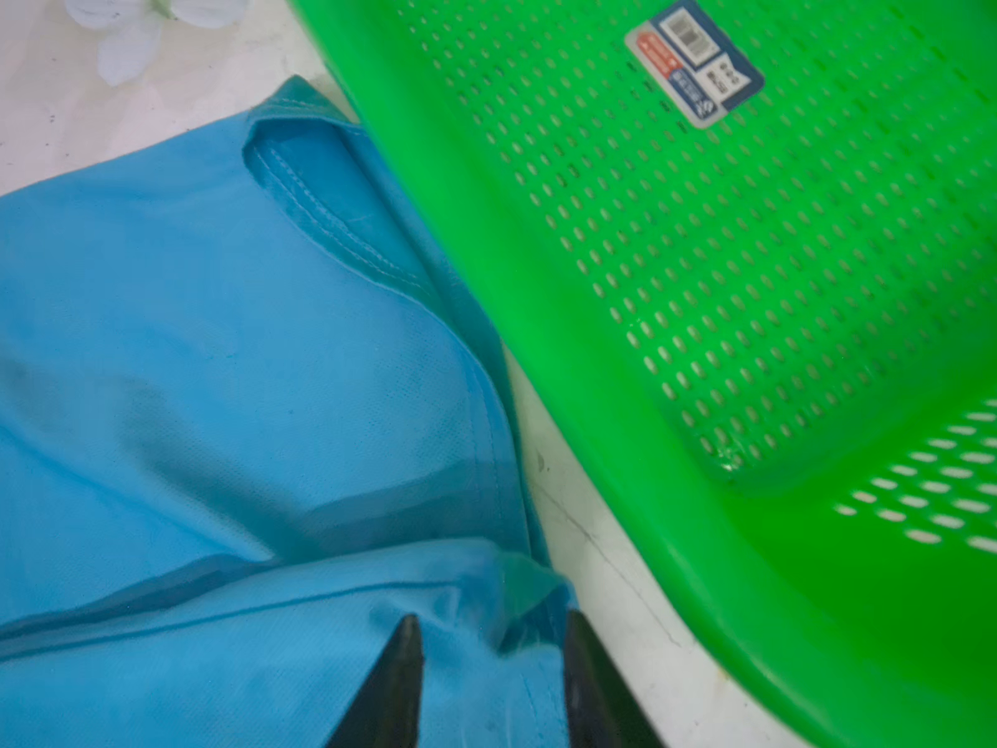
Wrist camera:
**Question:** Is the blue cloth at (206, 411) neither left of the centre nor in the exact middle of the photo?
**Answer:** no

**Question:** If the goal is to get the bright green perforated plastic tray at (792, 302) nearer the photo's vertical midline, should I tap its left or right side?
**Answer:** right

